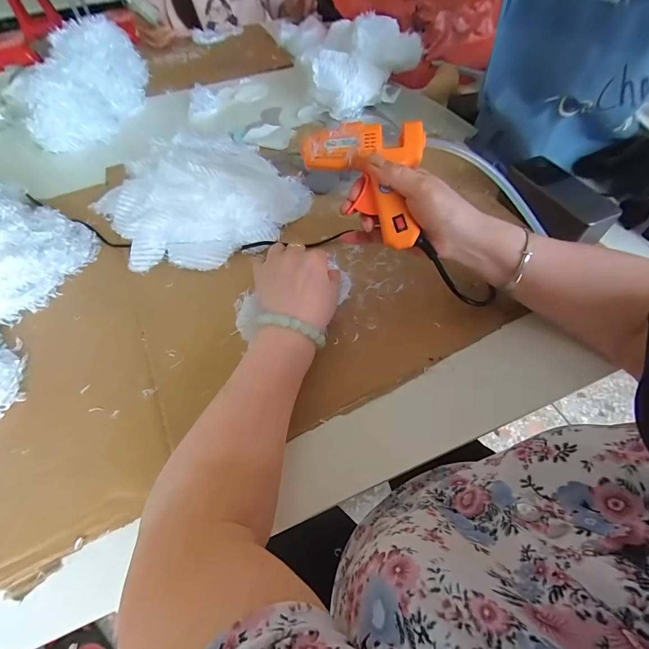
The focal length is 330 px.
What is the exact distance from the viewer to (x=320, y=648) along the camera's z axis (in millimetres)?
122

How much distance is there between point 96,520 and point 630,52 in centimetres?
67.8

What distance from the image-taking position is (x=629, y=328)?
0.976 feet

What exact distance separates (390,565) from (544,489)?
12.4 centimetres

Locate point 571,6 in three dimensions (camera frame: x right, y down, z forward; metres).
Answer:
(0.256, -0.330, 0.346)

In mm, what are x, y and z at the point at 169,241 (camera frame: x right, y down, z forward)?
(-196, -105, 421)

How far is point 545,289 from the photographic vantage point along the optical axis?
0.315 metres

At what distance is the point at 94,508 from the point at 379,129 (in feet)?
1.347

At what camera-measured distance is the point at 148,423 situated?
1.036 ft

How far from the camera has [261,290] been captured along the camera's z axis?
327 mm

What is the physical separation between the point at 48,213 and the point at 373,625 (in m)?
0.582

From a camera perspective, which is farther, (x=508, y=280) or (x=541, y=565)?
(x=508, y=280)

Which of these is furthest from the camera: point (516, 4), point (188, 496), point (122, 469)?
point (516, 4)

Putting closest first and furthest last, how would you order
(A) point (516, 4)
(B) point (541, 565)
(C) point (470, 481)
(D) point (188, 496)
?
1. (B) point (541, 565)
2. (D) point (188, 496)
3. (C) point (470, 481)
4. (A) point (516, 4)

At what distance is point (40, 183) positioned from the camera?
2.676 ft

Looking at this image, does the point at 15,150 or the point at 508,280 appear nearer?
the point at 508,280

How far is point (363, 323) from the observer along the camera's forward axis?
1.198 ft

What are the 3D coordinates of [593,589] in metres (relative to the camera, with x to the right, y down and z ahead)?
(0.117, 0.115, 0.145)

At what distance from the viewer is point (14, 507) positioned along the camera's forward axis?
0.283 m

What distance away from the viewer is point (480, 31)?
2.354ft

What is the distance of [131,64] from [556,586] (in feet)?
3.407

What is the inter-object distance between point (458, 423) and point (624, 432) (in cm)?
13.4

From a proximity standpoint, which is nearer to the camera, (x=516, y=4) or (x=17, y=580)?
(x=17, y=580)
